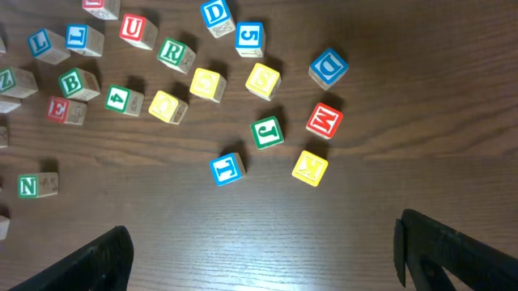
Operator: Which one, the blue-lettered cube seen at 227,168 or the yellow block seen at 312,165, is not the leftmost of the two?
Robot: the yellow block
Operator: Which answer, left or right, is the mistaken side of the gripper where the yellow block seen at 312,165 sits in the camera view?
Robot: left
